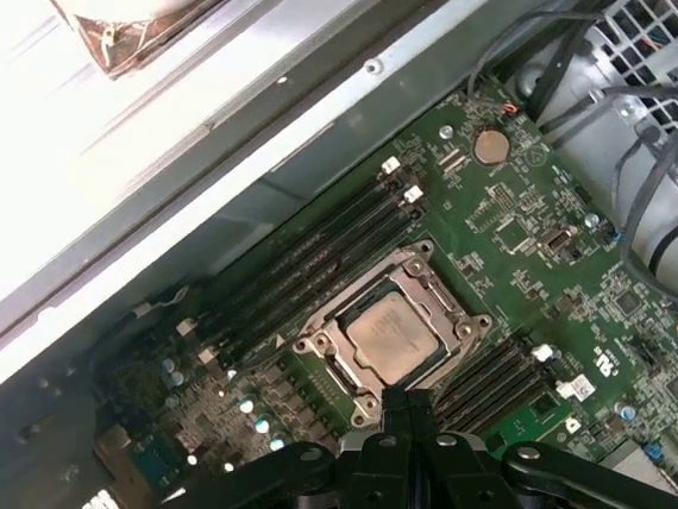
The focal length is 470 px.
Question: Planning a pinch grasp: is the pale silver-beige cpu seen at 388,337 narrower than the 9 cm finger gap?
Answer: Yes.

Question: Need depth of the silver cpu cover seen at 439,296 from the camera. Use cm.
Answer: 27.2

